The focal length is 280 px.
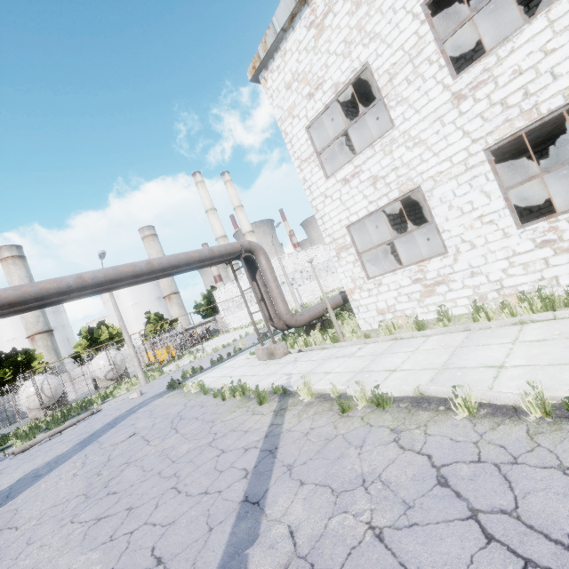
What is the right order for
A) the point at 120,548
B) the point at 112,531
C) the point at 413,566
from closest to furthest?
the point at 413,566
the point at 120,548
the point at 112,531

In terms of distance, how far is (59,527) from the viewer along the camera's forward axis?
5.18 meters

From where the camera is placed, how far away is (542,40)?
5.81m

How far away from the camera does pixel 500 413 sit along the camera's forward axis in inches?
142

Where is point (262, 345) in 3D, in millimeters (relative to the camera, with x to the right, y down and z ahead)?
(-1004, 2806, 13109)

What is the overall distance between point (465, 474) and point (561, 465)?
31.9 inches

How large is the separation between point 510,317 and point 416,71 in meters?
6.69

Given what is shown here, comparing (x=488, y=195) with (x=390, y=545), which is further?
(x=488, y=195)

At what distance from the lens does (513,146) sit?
10523 millimetres

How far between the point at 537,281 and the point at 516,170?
9943 mm

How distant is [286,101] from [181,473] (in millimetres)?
12034

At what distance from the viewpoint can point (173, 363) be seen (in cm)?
2984

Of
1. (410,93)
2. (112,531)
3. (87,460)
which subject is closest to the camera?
(112,531)

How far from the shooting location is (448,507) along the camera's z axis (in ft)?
8.75

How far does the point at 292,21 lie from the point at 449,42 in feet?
32.3

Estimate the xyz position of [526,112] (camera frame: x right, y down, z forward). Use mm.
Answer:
(5322, -3779, 6250)

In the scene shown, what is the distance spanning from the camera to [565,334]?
4.88m

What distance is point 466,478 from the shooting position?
289 centimetres

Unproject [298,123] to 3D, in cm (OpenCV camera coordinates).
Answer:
(52, -608, 1071)

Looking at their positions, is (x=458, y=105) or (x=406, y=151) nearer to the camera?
(x=458, y=105)

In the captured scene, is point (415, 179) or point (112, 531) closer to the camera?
point (112, 531)

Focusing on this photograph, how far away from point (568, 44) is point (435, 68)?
2.52m

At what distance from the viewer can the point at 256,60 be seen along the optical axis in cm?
1098
